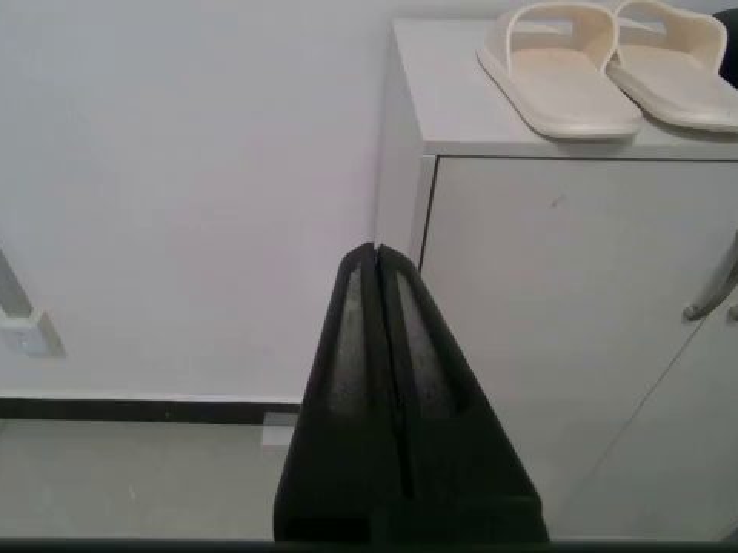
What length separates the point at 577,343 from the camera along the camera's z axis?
0.386m

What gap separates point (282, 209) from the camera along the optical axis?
56.8 cm

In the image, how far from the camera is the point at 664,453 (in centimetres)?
50.2

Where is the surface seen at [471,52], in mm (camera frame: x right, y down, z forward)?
(74, -165, 375)

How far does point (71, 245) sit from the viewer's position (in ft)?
1.908

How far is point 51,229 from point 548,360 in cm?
55.9

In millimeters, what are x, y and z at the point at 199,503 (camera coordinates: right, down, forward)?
(-263, 349, 738)

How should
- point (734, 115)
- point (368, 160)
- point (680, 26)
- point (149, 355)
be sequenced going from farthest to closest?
1. point (149, 355)
2. point (368, 160)
3. point (680, 26)
4. point (734, 115)

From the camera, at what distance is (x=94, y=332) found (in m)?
0.678

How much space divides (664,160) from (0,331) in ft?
2.522

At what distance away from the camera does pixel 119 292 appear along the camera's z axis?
0.633m

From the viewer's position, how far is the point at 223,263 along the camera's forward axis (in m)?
0.613

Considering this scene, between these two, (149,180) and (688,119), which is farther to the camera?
(149,180)

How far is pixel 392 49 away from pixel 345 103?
88 mm

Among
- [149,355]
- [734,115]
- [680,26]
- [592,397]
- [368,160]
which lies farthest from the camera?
[149,355]

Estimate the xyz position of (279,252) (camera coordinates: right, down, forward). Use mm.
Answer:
(-113, -29, 606)

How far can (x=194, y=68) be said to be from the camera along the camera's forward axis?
0.471 meters

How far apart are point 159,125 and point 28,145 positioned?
0.478ft

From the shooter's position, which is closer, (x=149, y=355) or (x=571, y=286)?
(x=571, y=286)

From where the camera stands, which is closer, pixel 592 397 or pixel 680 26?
pixel 680 26

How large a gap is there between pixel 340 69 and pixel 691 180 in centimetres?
31.5

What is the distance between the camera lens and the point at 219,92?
486 millimetres

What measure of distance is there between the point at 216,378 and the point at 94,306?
21.0cm
